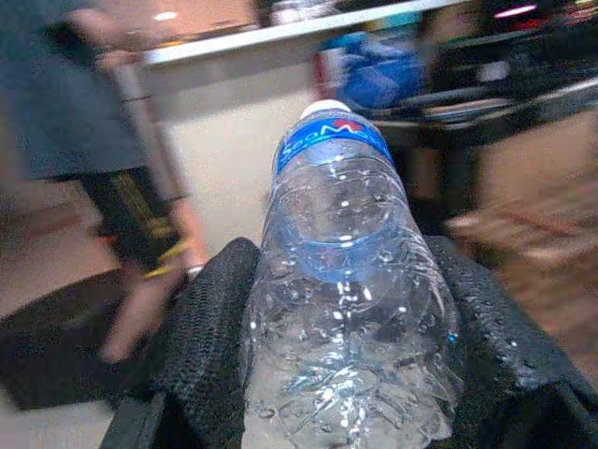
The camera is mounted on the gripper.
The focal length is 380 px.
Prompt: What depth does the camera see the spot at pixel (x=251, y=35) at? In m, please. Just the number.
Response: 1.096

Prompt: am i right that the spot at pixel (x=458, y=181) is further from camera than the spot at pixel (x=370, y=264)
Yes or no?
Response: Yes.

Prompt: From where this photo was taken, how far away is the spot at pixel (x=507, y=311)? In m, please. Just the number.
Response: 0.064

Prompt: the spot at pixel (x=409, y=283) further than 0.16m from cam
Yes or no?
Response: No.

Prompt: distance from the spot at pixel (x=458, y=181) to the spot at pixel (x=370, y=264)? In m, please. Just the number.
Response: 0.886

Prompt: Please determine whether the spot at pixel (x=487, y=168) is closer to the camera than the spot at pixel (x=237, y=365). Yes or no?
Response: No.

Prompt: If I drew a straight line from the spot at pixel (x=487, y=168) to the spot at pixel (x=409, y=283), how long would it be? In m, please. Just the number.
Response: 0.946

